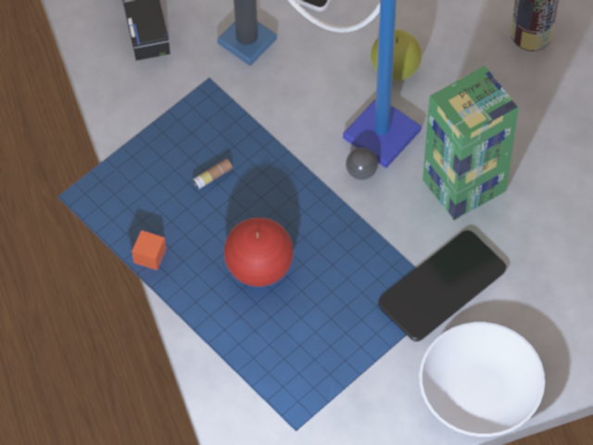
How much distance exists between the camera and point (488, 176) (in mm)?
2608

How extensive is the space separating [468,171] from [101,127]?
0.476 metres

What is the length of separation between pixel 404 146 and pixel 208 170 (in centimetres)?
24.3

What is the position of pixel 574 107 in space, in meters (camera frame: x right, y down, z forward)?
(0.348, -0.144, 2.730)

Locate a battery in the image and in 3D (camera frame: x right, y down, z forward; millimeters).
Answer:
(212, 173), at (-103, -59, 2673)

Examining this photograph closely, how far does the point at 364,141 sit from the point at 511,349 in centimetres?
33.2

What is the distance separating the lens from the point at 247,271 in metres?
2.562

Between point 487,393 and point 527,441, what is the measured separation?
0.994 meters

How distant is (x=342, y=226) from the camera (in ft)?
8.701

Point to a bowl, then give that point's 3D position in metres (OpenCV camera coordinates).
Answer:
(482,379), at (0.217, 0.183, 2.550)

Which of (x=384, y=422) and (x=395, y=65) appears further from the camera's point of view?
(x=395, y=65)

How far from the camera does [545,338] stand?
8.459 ft

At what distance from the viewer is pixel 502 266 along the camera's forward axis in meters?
2.615

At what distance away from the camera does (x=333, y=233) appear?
8.688ft

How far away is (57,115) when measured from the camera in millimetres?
3814

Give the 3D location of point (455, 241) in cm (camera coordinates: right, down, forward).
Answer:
(19.1, 2.3, 263.1)

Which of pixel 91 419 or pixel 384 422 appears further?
pixel 91 419

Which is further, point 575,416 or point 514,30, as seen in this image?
point 514,30

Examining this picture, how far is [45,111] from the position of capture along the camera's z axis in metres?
3.818
